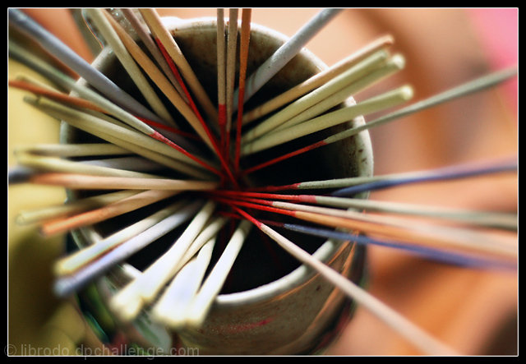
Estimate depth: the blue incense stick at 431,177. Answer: Roughly 8.2 in from the viewpoint.
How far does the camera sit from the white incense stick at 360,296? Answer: 7.7 in.
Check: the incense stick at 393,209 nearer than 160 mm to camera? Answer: No.
